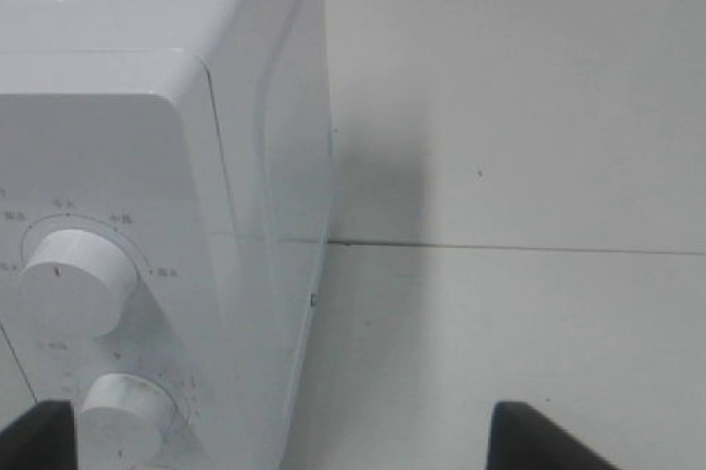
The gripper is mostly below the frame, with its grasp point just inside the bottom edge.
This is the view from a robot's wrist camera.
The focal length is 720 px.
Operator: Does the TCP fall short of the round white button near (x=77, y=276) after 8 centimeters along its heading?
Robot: Yep.
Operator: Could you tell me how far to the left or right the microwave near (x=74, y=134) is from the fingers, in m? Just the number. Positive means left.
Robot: +0.062
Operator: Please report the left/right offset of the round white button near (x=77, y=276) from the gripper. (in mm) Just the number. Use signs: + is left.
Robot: +66
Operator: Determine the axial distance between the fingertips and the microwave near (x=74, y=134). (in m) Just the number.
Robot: 0.125
